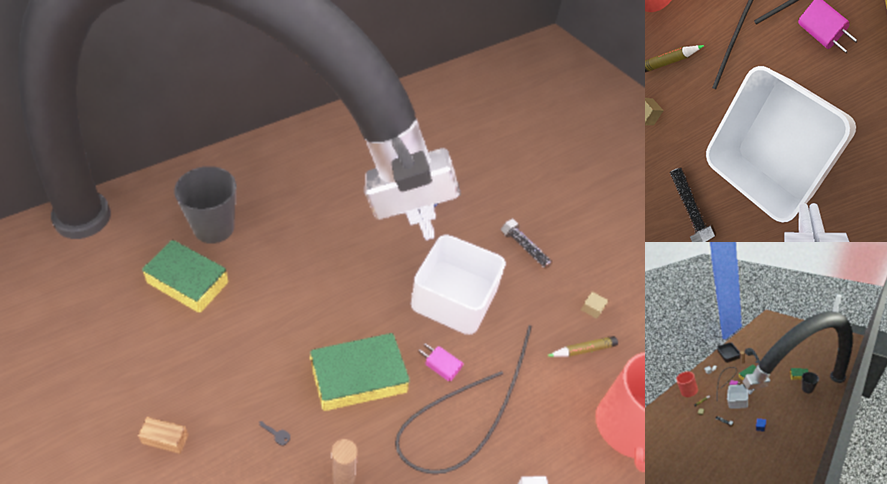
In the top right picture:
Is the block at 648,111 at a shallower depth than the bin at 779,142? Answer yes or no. no
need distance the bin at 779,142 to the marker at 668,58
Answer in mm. 173 mm
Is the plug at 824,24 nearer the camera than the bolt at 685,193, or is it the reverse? the plug
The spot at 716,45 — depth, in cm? 31.1 cm
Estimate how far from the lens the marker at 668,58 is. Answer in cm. 32.3 cm
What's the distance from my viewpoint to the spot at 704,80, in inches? 12.5 in
